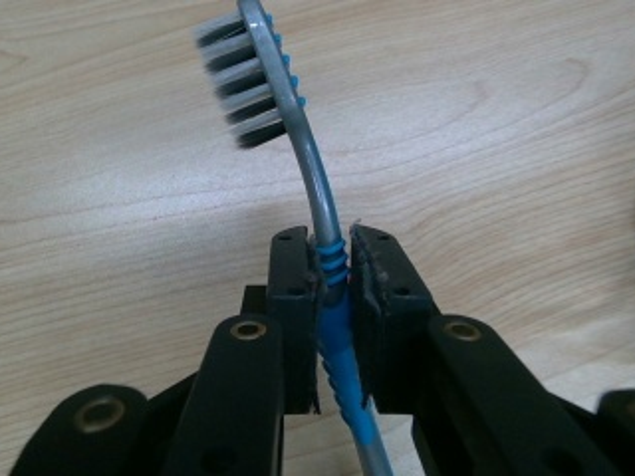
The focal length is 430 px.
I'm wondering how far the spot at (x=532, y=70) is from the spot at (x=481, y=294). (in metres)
0.091
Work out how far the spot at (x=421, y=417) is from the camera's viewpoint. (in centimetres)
7.8
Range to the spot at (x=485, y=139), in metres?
0.164
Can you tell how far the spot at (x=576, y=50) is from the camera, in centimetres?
17.5
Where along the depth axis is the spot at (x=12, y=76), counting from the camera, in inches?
6.0
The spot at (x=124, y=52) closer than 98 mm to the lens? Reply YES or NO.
NO
